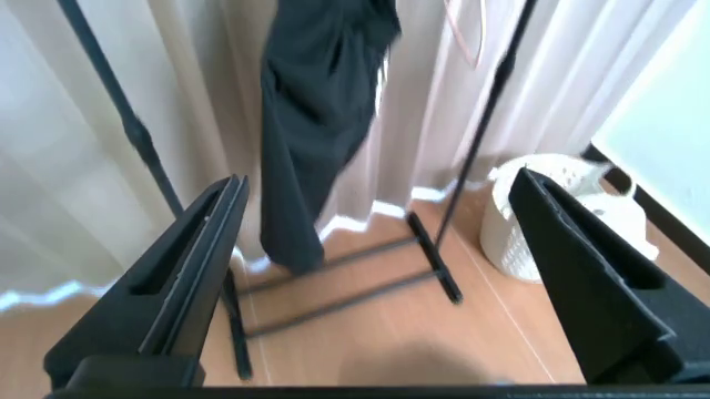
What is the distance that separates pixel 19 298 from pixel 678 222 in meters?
2.535

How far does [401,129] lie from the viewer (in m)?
1.234

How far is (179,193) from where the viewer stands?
41.26 inches

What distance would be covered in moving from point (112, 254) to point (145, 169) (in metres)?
0.402

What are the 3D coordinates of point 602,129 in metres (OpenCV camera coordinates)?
(1.182, -0.330, 1.693)

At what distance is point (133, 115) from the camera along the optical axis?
57.6cm

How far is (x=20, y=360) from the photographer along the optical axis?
1.180 meters

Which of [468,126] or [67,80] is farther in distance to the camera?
[468,126]

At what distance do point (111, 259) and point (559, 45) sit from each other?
5.309ft

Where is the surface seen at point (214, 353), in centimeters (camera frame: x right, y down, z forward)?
(-45.2, 51.0, 119.8)

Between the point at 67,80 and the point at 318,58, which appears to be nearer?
the point at 318,58

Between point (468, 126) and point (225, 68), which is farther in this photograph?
point (468, 126)

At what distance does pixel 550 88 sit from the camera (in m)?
1.319

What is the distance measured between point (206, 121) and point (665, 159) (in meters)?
1.742

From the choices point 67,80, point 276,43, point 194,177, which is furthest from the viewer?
point 194,177

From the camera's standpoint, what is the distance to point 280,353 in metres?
1.206

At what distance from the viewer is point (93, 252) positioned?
45.39 inches

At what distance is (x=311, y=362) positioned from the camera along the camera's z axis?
1.189 metres

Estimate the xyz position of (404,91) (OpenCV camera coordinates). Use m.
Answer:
(0.163, -0.332, 1.118)

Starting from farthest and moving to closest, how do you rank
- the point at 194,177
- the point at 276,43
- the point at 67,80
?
the point at 194,177 → the point at 67,80 → the point at 276,43

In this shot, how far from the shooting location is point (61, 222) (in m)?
1.007

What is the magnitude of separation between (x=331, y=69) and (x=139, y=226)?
90.9cm

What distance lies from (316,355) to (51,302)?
3.211 ft
